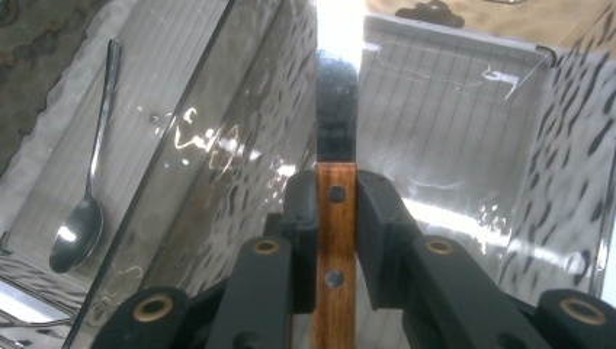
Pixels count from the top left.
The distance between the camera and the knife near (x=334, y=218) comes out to 85 mm.
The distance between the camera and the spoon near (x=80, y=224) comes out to 210 mm.
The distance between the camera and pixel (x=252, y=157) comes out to 183 mm.
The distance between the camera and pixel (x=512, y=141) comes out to 191 mm.
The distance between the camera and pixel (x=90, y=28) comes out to 266 mm.
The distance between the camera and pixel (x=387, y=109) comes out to 211 mm.
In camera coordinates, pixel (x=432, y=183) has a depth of 191 mm.
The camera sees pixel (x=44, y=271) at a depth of 220 mm.
